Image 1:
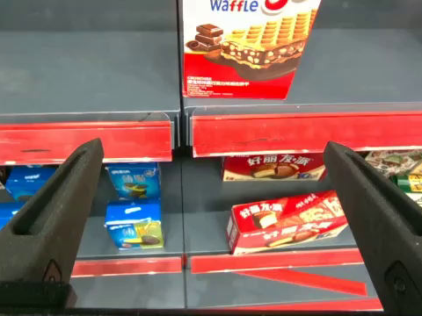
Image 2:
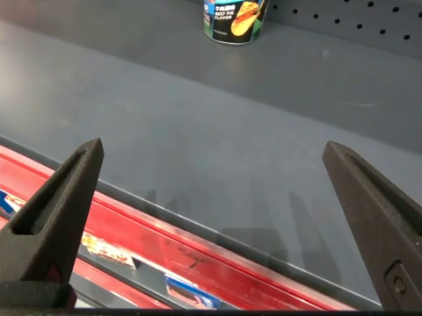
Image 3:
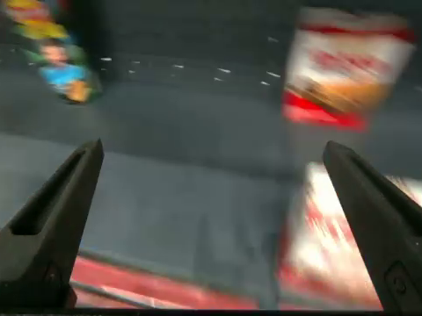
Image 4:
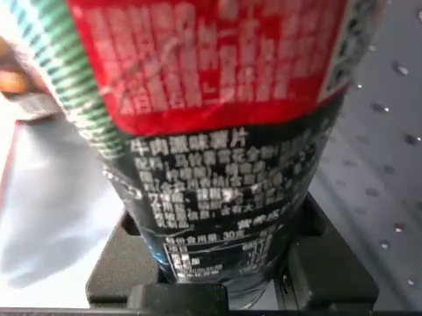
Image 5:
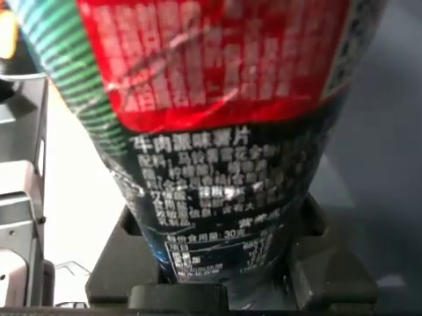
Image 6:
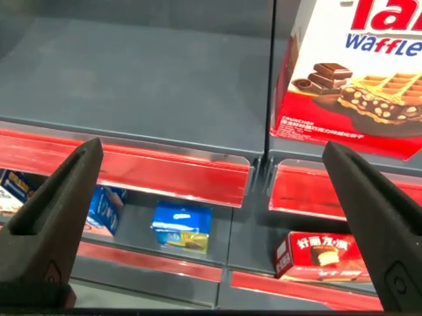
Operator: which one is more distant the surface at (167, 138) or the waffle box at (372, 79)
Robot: The surface at (167, 138).
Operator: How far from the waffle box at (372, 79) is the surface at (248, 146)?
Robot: About 0.09 metres.
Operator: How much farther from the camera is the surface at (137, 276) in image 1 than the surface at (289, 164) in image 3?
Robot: 0.22 metres.
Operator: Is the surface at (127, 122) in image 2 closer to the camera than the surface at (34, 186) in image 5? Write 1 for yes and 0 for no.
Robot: 1
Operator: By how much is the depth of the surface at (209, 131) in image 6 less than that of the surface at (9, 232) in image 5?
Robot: 0.12 metres.
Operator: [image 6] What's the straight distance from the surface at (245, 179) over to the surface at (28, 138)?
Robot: About 0.18 metres.
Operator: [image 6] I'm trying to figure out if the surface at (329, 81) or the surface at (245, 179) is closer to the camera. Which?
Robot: The surface at (329, 81).
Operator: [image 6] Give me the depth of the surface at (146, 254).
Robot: About 0.57 metres.
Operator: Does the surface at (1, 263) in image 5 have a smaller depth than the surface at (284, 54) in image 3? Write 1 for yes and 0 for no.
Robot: 1
